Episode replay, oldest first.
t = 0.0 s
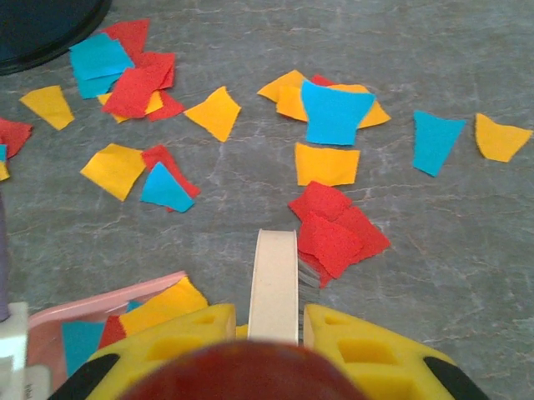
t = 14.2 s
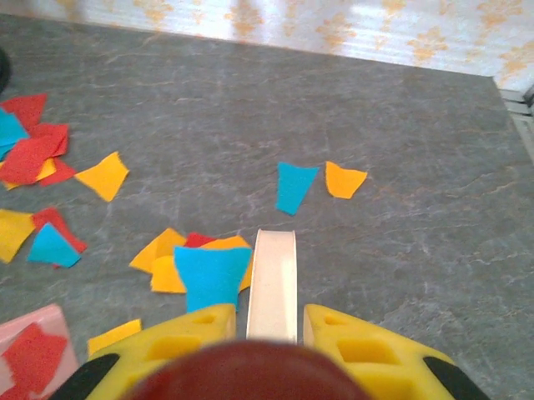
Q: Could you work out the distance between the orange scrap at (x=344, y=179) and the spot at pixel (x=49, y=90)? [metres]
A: About 0.400 meters
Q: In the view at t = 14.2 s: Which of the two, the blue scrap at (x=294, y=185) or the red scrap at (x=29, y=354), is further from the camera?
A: The blue scrap
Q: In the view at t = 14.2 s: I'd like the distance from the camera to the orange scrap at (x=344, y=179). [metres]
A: About 0.379 meters
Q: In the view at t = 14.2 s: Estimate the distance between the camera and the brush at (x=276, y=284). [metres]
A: About 0.159 meters
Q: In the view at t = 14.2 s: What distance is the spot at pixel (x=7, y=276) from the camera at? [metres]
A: About 0.289 meters
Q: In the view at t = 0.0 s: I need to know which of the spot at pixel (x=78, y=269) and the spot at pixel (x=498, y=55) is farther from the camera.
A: The spot at pixel (x=498, y=55)
